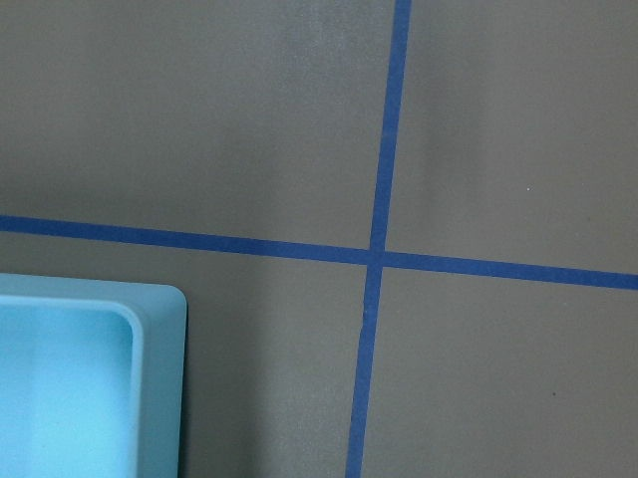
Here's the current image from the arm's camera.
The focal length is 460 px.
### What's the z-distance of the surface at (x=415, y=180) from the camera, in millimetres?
Close to 298 mm.

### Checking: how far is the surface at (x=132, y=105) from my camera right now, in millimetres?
About 293 mm.

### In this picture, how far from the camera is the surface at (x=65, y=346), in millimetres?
It's roughly 295 mm from the lens.

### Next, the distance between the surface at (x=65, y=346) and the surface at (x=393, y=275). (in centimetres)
Estimated: 21.7 cm.

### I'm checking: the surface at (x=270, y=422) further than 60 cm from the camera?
Nope

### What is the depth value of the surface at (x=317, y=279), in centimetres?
Somewhere near 29.9 cm.

